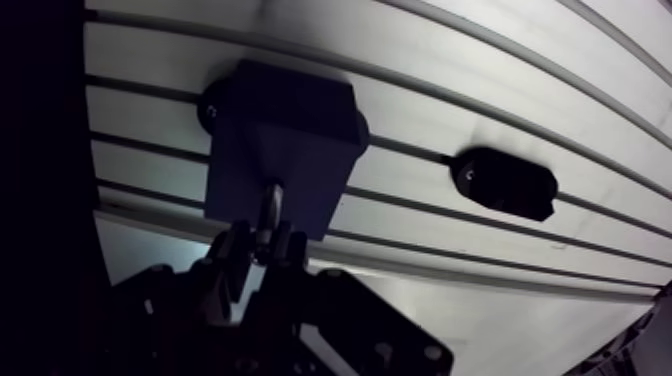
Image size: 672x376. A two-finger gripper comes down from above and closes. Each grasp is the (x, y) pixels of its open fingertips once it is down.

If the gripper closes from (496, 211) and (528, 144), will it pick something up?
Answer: Yes

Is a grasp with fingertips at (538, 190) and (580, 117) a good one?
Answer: No

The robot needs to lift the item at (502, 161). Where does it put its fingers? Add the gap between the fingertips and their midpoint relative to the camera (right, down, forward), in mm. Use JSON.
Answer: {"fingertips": [[490, 212], [523, 140]], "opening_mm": 75, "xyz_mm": [139, -15, 283]}

